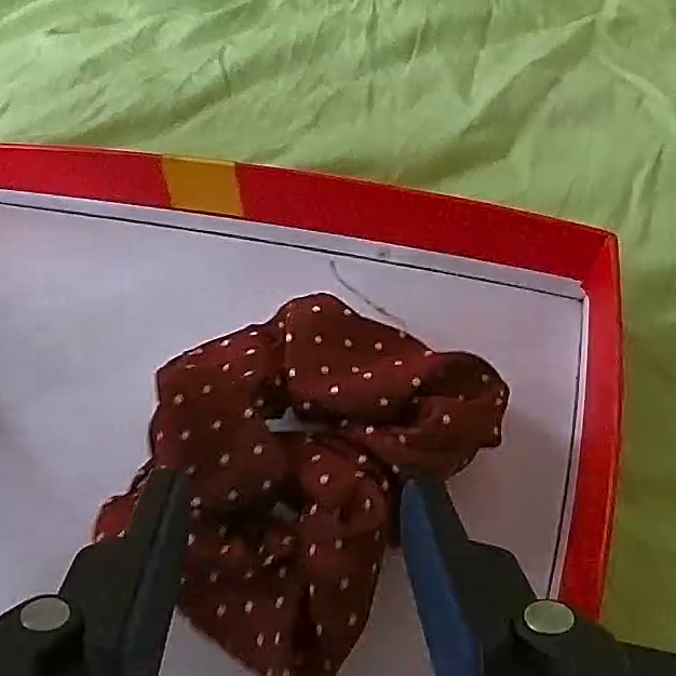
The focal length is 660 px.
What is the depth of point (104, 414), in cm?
18.4
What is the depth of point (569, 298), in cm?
18.1
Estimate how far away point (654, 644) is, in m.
0.13
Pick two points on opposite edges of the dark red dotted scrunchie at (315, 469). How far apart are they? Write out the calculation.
Physical size ≈ 8.3 cm
Edge pixels: (183, 613), (386, 324)
Apparent size = sqrt((386 - 183)^2 + (613 - 324)^2) = 353 px
